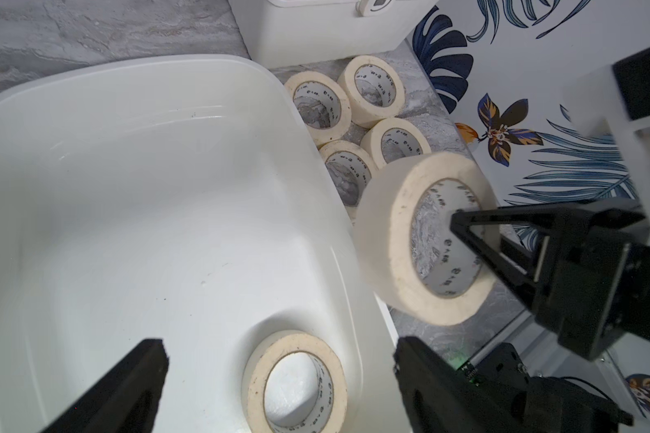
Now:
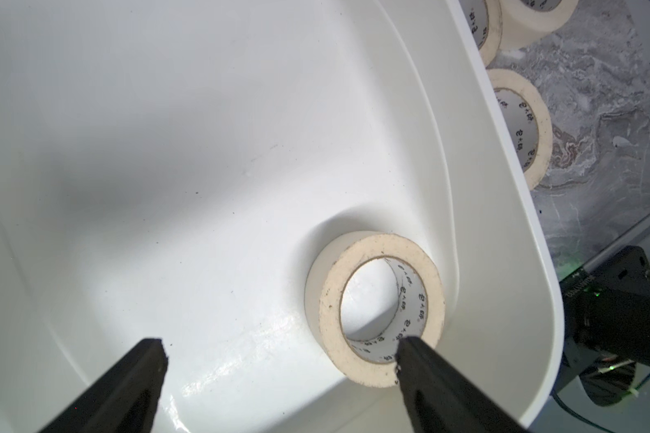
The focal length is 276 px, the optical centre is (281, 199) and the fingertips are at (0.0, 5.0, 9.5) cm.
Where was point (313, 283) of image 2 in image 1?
[247, 376]
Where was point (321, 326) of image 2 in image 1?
[249, 409]
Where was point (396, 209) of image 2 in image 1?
[315, 312]
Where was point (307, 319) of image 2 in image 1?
[242, 408]
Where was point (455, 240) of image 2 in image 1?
[356, 338]
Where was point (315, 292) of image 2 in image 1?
[247, 382]
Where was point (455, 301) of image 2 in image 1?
[361, 389]
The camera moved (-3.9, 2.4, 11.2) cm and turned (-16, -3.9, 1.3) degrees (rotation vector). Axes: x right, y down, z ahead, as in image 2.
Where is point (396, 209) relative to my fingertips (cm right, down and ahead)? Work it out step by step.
Same point in image 1: (315, 312)
Lens distortion: small
Corrected for the turn = (315, 312) rotated by (16, 3.9, -1.3) degrees = (333, 229)
Parallax in x = 333 − 396 = -63 px
Pixels from centre = 333 − 281 = 52 px
Depth = (focal length × move right − pixels from centre × move ahead) / parallax = (276 × (-3.9) − 52 × 11.2) / (-63) = (-1076.4 − 582.4) / (-63) = -1658.8 / (-63) = 26.3 cm
Right of the camera = (x − centre x) × depth / focal length = (396 − 281) × 26.3 / 276 = 11.0 cm
Down from the camera = (y − centre y) × depth / focal length = (209 − 199) × 26.3 / 276 = 1.0 cm
From the fingertips = (right, down, depth) − fingertips = (11.0, 1.0, 26.3) − (0.0, 5.0, 9.5) = (11.0, -4.0, 16.8) cm
Between the fingers? no
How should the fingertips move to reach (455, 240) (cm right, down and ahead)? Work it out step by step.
Same point in image 1: (356, 338)
Lens distortion: small
Corrected for the turn = (356, 338) rotated by (16, 3.9, -1.3) degrees = (371, 251)
Parallax in x = 371 − 455 = -84 px
Pixels from centre = 371 − 281 = 90 px
Depth = (focal length × move right − pixels from centre × move ahead) / parallax = (276 × (-3.9) − 90 × 11.2) / (-84) = (-1076.4 − 1008) / (-84) = -2084.4 / (-84) = 24.8 cm
Right of the camera ≈ 15.6 cm
Down from the camera ≈ 3.4 cm
From the fingertips = (right, down, depth) − fingertips = (15.6, 3.4, 24.8) − (0.0, 5.0, 9.5) = (15.6, -1.6, 15.3) cm
Between the fingers? no
